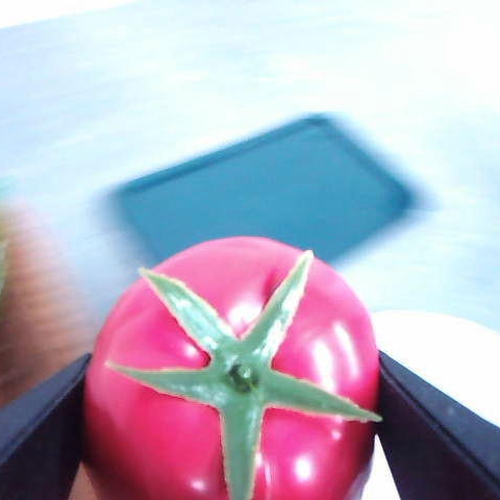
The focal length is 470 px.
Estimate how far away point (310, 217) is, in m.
0.427
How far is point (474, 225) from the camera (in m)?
0.454
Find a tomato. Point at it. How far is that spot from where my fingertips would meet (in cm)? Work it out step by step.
Where the fingertips would meet: pixel (237, 364), depth ≈ 12.3 cm
Tomato: pixel (157, 445), depth ≈ 9.4 cm
Forward = object depth − fingertip depth = 9.4 − 12.3 = -2.9 cm
Right of the fingertips ≈ -1.6 cm
Down from the fingertips ≈ 0.9 cm
Total distance = √(forward² + right² + down²) = √((-2.9)² + (-1.6)² + 0.9²) = 3.4 cm
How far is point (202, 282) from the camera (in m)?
0.115
